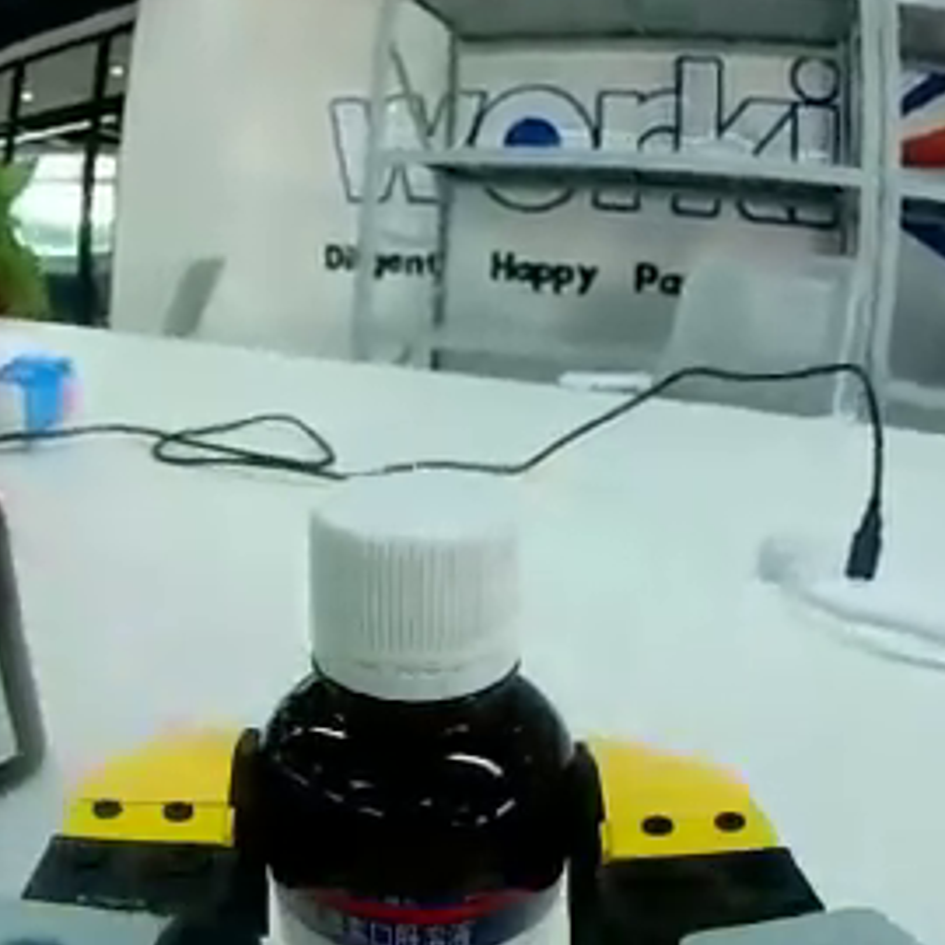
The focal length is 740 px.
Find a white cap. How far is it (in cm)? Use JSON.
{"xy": [418, 593], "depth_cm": 8.2}
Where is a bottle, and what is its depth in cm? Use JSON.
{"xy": [418, 757], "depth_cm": 8.3}
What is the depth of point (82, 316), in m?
4.10
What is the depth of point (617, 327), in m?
2.53
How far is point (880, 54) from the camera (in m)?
1.55
